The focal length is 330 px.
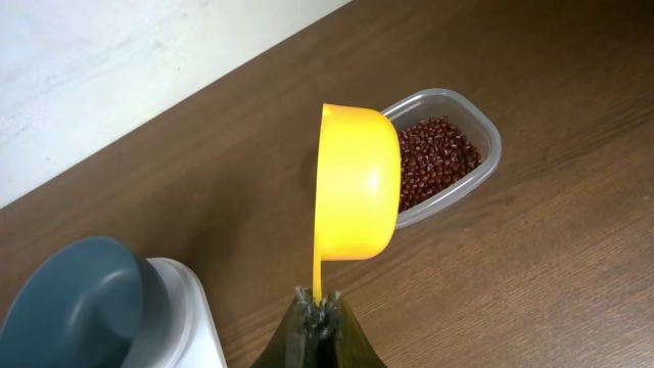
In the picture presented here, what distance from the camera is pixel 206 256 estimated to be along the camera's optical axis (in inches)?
16.69

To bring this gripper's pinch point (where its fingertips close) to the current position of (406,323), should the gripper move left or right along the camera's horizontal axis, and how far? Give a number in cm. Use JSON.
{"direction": "right", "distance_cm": 8.2}

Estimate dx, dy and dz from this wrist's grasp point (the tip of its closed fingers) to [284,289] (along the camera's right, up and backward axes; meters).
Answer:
(-0.045, -0.087, -0.284)

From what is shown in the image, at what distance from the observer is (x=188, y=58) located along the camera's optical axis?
0.522 metres

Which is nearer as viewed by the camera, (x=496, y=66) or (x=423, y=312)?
(x=423, y=312)

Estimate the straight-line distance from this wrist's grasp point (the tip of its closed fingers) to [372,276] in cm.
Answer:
27.8

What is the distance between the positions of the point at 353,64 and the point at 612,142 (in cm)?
33.5

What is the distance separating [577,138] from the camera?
1.203ft

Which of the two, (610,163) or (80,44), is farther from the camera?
(80,44)

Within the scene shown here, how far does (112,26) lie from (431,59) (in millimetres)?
439

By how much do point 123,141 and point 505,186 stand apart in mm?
587

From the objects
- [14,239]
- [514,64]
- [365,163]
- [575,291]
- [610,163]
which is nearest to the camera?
[365,163]

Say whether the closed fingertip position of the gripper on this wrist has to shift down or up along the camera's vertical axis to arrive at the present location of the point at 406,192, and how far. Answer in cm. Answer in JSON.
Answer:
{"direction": "up", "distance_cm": 2.5}

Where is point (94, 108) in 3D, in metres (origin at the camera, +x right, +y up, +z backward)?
(-0.359, 0.117, -0.514)

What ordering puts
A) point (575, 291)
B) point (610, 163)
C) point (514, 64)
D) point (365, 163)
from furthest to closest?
point (514, 64)
point (610, 163)
point (575, 291)
point (365, 163)

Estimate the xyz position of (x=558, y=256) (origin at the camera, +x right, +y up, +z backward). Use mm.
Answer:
(229, -71, -322)

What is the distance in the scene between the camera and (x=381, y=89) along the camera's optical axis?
0.469m

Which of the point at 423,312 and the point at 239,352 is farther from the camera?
the point at 239,352

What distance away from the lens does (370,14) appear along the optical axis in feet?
1.783

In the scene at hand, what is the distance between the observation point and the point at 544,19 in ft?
1.474

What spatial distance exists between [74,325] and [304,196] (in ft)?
0.987

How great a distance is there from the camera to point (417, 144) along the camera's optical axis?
1.191 feet

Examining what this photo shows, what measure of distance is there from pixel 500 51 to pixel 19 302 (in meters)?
0.638

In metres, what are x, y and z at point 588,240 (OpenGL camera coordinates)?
(0.258, -0.056, -0.321)

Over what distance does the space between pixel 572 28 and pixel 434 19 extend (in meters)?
0.179

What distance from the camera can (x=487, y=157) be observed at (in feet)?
1.006

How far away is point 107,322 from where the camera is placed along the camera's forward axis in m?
0.375
